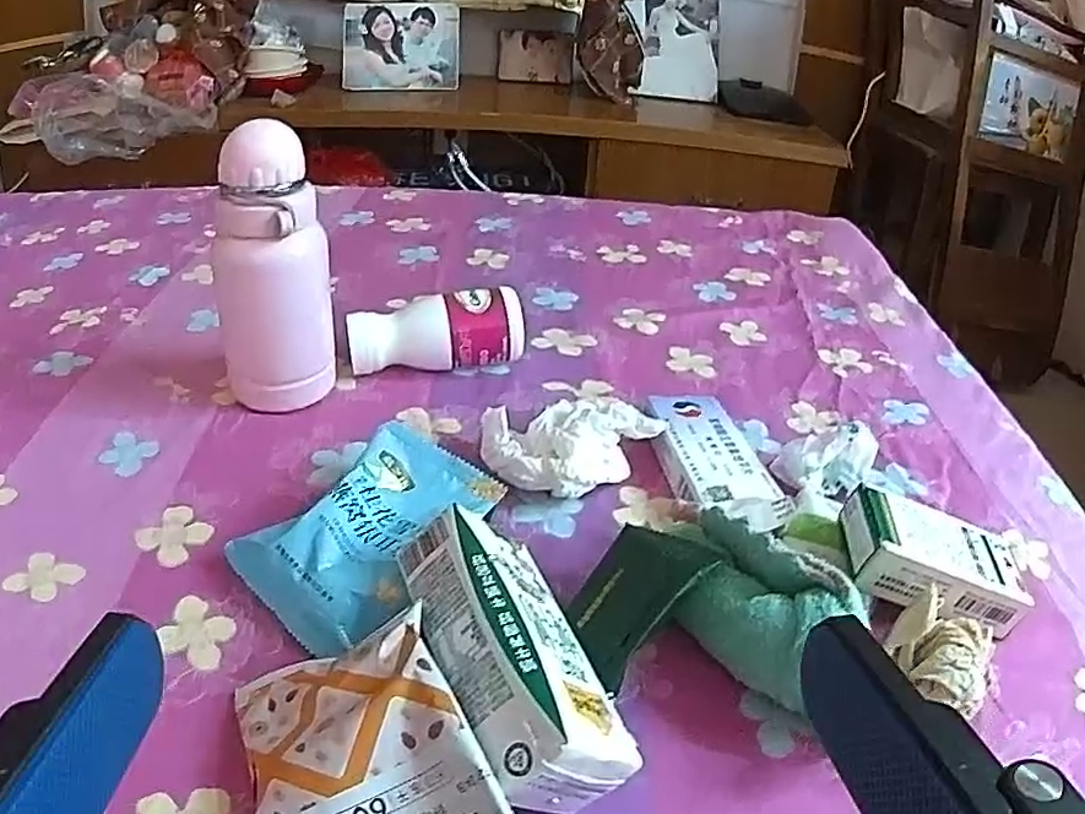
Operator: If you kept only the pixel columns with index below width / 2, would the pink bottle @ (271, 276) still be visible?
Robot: yes
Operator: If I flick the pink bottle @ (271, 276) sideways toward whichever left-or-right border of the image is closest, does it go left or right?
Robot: left
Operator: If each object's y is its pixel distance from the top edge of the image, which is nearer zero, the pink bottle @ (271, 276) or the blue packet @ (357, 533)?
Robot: the pink bottle
